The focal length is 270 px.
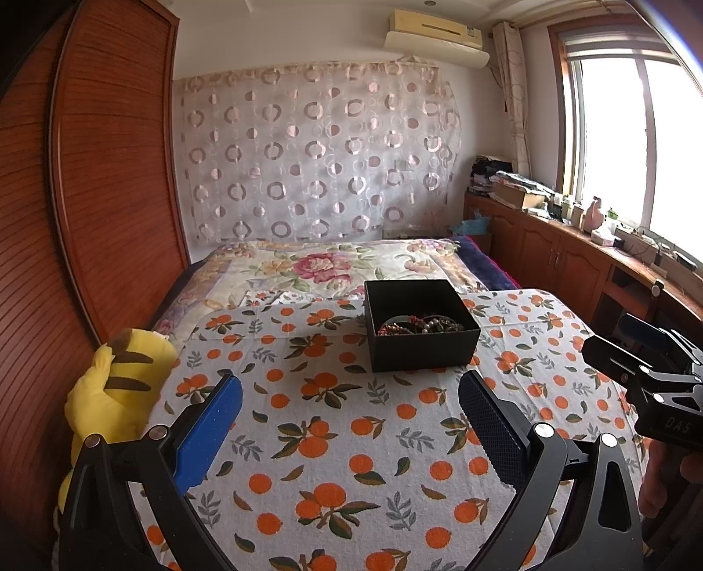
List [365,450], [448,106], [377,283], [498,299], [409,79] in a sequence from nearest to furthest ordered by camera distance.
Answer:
[365,450]
[377,283]
[498,299]
[409,79]
[448,106]

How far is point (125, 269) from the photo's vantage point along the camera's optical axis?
69.1 centimetres

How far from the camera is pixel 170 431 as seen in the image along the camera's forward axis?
0.060 m

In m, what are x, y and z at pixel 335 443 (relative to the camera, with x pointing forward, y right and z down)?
(0.230, -0.015, 0.137)

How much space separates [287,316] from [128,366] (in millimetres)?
348

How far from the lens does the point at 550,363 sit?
29.9 centimetres

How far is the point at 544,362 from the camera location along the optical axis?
302 millimetres

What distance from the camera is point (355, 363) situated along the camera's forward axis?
32.7 centimetres

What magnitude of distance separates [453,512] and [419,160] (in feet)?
7.390

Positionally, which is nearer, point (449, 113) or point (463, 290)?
point (463, 290)

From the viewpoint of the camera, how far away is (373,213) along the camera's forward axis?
2.148 meters

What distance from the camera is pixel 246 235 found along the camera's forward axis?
2.082 meters

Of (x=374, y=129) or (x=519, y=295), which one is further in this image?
(x=374, y=129)

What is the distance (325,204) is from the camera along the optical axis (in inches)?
81.24

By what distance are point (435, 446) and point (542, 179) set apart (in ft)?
7.442

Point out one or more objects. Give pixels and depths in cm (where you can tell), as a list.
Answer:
- yellow plush toy (117, 386)
- floral bedspread (325, 268): 121.4 cm
- orange-print cloth (342, 421): 25.3 cm
- wooden wardrobe (87, 198)
- black open box (418, 326): 34.9 cm

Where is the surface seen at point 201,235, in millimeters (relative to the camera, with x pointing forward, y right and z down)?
(2008, -1272, -539)

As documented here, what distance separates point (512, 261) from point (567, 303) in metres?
0.576
